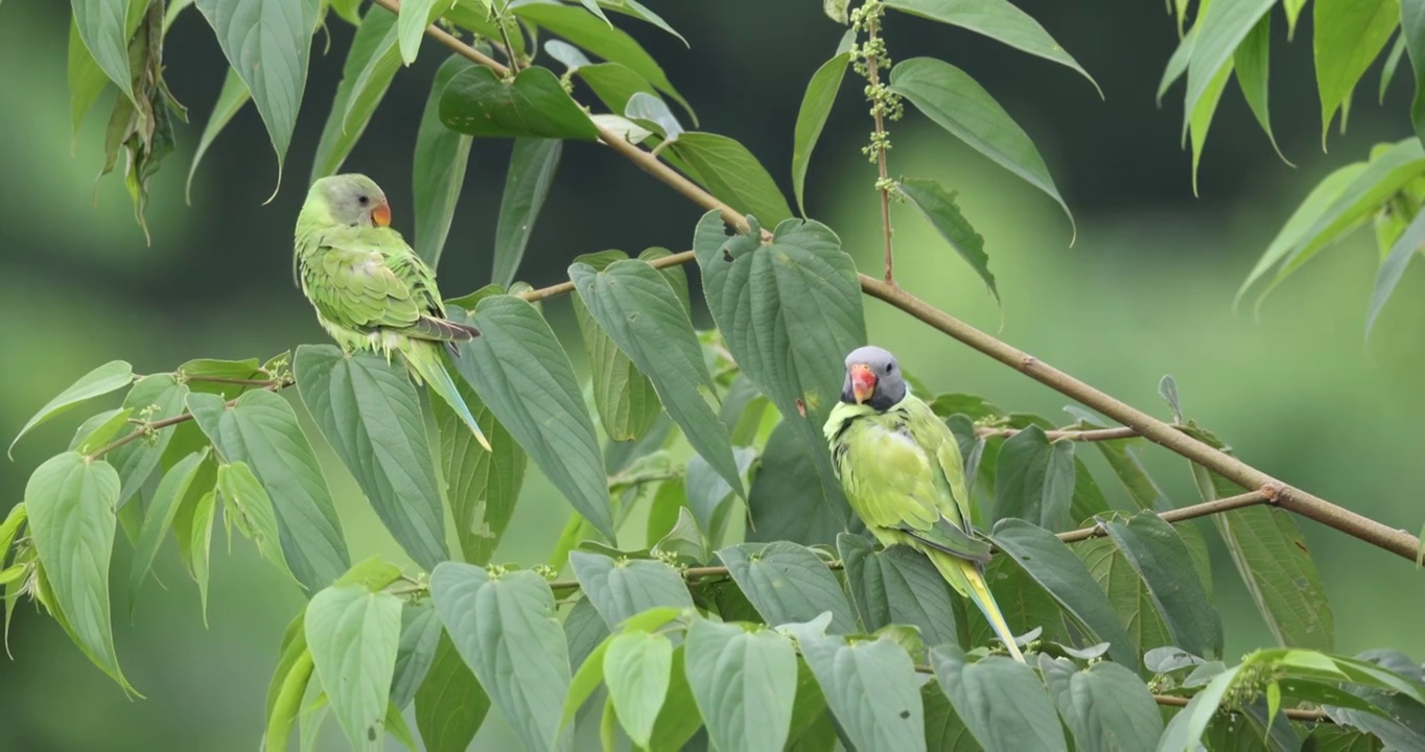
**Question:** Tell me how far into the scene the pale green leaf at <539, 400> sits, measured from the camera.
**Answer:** Estimated at 1.33 metres.

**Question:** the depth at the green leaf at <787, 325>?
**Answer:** The camera is 1.42 metres from the green leaf at <787, 325>.

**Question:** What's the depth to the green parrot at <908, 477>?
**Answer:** Roughly 1.49 metres.

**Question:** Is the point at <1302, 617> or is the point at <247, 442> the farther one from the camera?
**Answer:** I'd go with the point at <1302, 617>.

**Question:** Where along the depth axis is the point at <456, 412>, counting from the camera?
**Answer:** I'd estimate 1.45 metres.

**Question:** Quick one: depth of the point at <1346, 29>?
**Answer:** About 1.35 metres.

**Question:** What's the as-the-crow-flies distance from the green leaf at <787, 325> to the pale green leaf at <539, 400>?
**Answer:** approx 0.19 metres

